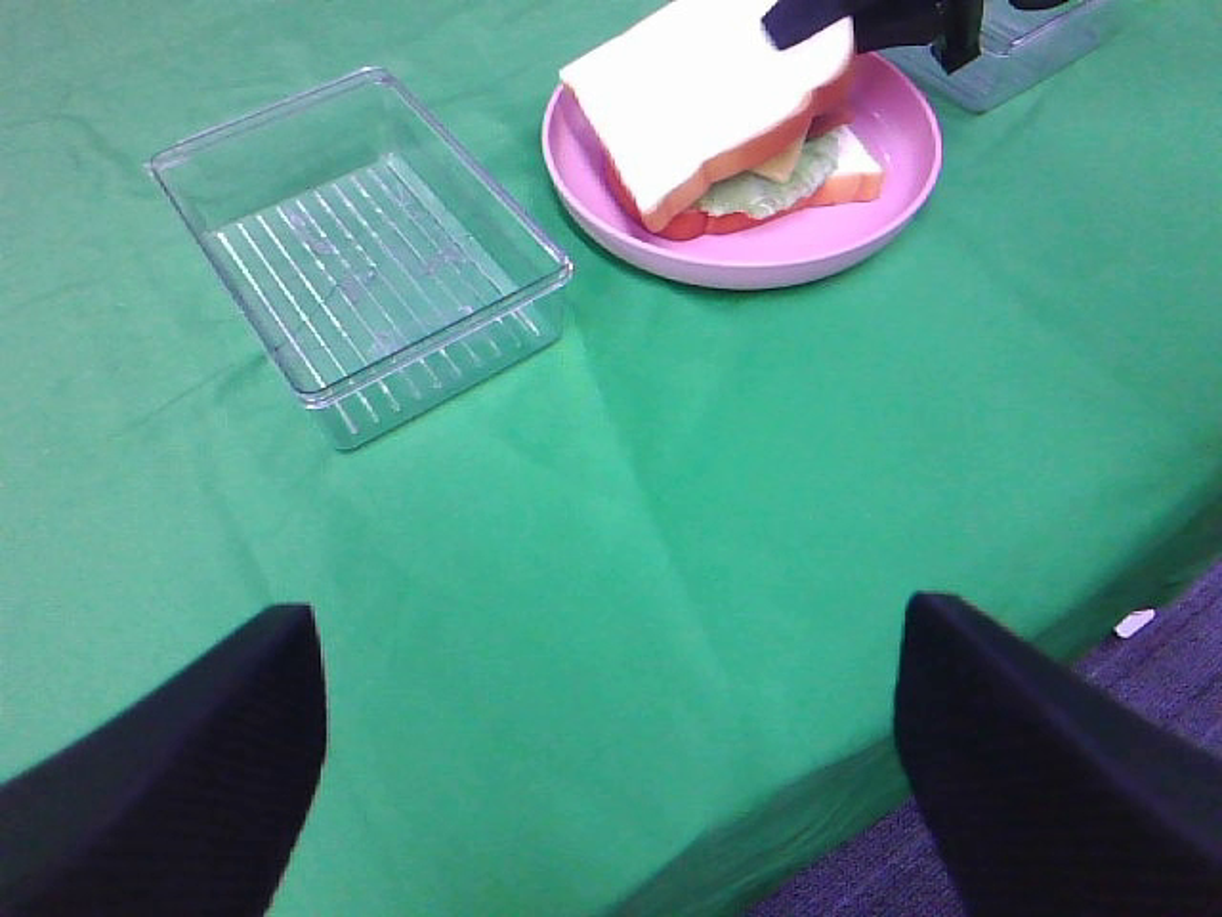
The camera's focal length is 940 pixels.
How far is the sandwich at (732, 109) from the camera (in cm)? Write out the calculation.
Actual span ≈ 12.6 cm
Edge pixels: (598, 138), (850, 85)
Span in pixels = √((850 − 598)² + (138 − 85)²) = 258 px
Depth = focal length × actual span / span in pixels = 940 × 12.6 / 258 = 45.9 cm
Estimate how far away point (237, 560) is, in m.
0.39
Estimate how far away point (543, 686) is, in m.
0.36
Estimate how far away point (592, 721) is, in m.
0.35
